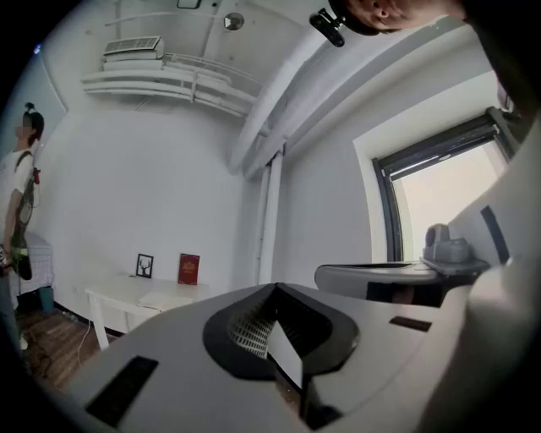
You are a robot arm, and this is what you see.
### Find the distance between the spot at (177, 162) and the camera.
111.9cm

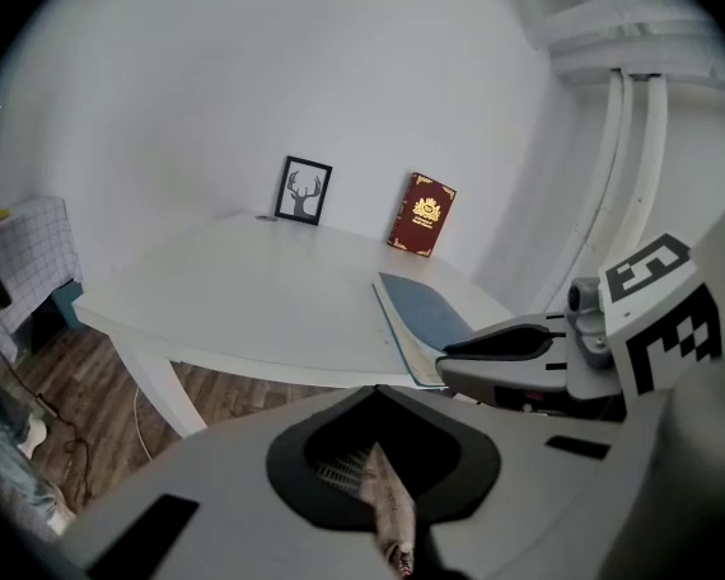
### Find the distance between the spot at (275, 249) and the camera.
34.4cm

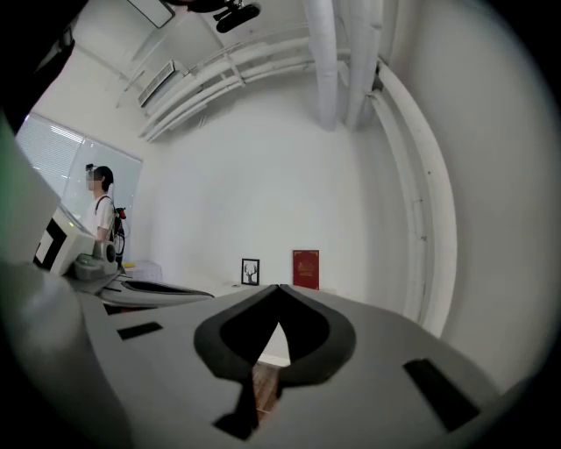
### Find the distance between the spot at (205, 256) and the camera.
110.7cm

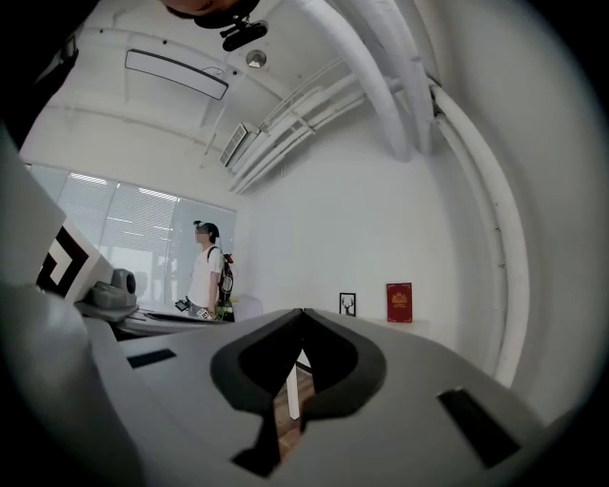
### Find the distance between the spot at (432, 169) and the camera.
80.2cm

